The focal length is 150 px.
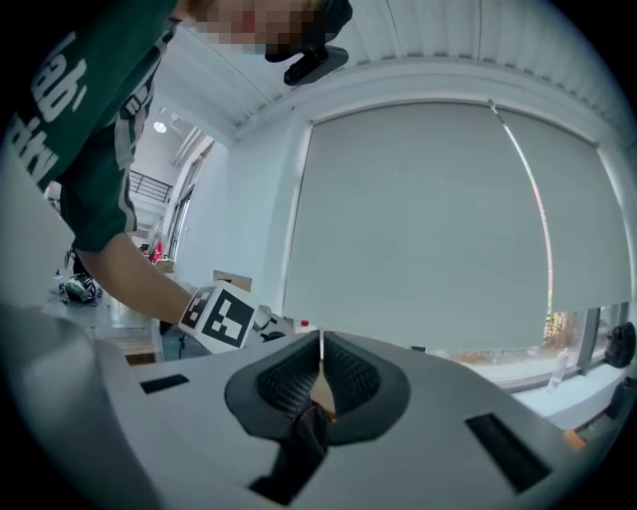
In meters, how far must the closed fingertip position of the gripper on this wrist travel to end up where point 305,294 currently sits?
1.084

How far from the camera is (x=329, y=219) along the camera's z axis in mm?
1155

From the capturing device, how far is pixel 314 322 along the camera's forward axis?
3.539 feet

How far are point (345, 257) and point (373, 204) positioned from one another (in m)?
0.429

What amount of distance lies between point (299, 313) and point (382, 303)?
643mm

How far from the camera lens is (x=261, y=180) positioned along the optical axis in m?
1.317

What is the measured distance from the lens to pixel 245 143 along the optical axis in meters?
1.693

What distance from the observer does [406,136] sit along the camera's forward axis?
945 millimetres

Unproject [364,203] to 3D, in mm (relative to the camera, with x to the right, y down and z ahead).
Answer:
(341, -369, 1042)

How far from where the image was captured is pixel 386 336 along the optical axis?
83.0 centimetres

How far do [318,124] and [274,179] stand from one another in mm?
951

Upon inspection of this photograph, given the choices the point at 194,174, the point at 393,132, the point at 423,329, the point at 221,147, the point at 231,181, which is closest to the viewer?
the point at 423,329

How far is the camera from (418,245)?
831mm

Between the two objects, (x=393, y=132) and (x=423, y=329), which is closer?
(x=423, y=329)

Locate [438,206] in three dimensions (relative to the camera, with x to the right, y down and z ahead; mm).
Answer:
(777, -306, 796)

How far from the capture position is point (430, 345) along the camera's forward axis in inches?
27.25

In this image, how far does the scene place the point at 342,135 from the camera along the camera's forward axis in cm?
123.8

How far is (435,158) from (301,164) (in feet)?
3.914

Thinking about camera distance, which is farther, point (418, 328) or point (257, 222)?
point (257, 222)

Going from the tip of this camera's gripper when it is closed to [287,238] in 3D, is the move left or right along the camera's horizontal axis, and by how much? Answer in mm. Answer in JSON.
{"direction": "left", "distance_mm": 263}

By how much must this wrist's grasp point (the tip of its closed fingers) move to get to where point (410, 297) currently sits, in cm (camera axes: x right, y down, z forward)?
(56.7, 21.0, 70.3)

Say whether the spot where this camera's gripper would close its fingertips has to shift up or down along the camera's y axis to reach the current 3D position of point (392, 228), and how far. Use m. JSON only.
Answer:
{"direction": "up", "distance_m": 0.221}

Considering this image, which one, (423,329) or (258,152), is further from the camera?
(258,152)

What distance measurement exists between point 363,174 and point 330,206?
0.367 m

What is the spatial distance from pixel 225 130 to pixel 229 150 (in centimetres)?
32.7

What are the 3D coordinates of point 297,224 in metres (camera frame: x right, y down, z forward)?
(-0.185, -0.259, 1.296)

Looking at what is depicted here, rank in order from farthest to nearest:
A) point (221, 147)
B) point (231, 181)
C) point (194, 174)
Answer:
point (194, 174) → point (221, 147) → point (231, 181)
